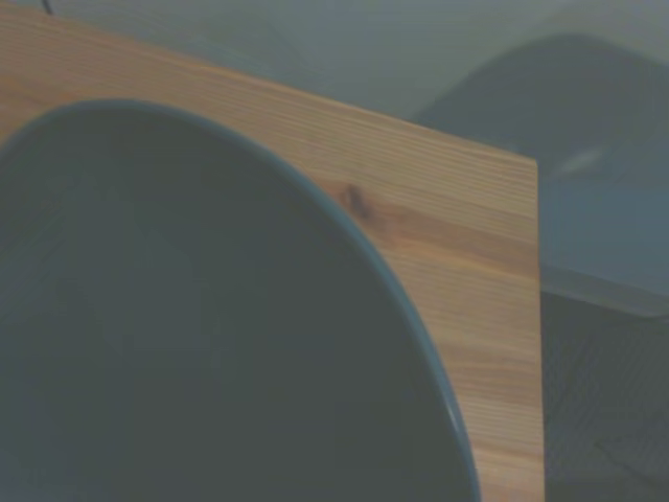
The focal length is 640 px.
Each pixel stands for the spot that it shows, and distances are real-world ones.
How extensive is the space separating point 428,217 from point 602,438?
968 millimetres

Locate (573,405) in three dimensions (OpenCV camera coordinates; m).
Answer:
(0.434, 0.273, 1.171)

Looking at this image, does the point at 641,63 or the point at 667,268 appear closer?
the point at 641,63

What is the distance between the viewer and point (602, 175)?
908mm

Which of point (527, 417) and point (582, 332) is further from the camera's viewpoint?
point (582, 332)

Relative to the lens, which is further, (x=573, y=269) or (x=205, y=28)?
(x=573, y=269)

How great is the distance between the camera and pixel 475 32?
27.46 inches

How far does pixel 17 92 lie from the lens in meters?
0.322

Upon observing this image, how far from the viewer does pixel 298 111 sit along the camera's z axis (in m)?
0.366

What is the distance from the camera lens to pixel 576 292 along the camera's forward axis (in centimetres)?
128.2

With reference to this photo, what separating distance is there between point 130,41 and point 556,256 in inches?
38.02

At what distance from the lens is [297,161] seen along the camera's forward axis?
1.167 ft

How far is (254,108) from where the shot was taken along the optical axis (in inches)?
14.12

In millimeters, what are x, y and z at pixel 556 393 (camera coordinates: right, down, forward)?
(404, 253, 1169)

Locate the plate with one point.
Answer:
(189, 335)

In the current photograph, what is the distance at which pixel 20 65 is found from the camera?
327 mm

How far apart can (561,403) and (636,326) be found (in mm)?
249

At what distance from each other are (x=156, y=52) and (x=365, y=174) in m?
0.132
